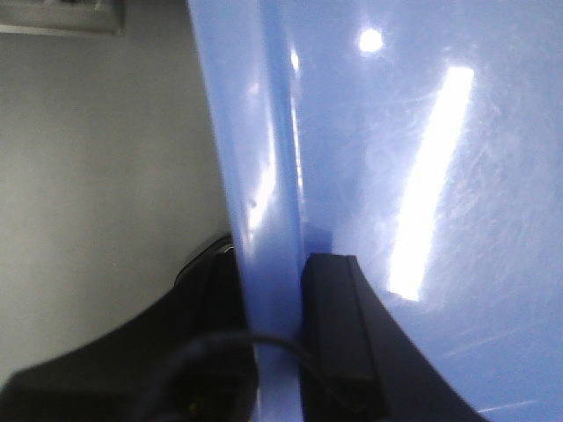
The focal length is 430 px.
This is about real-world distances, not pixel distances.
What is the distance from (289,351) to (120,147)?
97.2cm

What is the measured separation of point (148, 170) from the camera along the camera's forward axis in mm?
1028

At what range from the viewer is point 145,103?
99.0cm

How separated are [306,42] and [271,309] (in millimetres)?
74

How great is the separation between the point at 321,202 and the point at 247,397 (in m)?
0.07

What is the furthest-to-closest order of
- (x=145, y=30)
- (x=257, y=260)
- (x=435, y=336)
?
(x=145, y=30)
(x=435, y=336)
(x=257, y=260)

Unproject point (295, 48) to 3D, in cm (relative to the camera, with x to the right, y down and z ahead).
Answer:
(0.7, -4.0, 12.2)

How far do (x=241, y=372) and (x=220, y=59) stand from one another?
0.192 ft

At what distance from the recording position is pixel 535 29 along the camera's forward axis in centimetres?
12.5

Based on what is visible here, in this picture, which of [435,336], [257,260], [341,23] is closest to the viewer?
[257,260]

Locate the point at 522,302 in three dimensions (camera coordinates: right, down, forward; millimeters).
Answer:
(87, 39, 152)

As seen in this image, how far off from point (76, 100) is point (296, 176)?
0.93 m

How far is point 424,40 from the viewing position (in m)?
0.12

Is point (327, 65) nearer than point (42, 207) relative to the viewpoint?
Yes

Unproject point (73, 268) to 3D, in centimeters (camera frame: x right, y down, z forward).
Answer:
(-45.8, 17.8, 101.5)

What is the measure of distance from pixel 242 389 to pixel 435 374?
0.03 m

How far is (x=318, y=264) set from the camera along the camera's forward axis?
0.11 m

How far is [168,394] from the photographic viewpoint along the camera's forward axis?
6.2cm

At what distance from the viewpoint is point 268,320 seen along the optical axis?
93mm

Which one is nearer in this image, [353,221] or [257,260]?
[257,260]

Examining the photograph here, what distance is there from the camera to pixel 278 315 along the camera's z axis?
3.74 inches

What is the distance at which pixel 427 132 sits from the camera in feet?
0.42

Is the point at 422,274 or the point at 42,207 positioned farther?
the point at 42,207
